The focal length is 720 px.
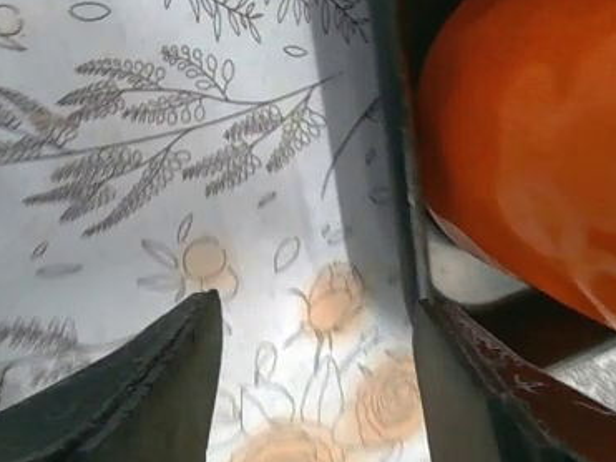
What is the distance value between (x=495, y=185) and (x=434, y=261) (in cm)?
5.9

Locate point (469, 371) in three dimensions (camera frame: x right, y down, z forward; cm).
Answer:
(2.4, 2.1, 10.4)

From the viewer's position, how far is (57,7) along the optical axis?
0.486 feet

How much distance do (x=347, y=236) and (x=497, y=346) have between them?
0.259 feet

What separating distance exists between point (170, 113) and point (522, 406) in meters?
0.106

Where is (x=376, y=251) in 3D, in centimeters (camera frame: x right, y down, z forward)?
(1.8, 0.6, 19.3)

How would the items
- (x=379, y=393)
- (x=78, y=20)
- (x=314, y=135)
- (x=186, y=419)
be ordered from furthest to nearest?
1. (x=379, y=393)
2. (x=314, y=135)
3. (x=78, y=20)
4. (x=186, y=419)

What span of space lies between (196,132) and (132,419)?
0.095 m

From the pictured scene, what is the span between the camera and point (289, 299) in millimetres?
186

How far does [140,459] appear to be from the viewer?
78mm

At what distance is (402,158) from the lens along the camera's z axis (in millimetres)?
164

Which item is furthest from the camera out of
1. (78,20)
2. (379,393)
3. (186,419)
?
(379,393)

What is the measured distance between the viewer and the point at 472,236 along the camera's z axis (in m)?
0.166

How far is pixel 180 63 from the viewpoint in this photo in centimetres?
16.1

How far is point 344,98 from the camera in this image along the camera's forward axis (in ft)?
0.587

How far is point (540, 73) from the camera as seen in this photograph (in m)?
0.129

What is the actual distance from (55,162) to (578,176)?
0.349 feet

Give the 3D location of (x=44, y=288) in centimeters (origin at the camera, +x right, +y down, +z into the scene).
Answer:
(-5.9, 1.3, 16.0)

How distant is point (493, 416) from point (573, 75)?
6.3cm

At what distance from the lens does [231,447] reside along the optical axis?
18.9cm

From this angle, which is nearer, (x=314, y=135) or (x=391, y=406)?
(x=314, y=135)

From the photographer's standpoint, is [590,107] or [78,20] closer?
[590,107]

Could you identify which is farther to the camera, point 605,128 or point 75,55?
point 75,55
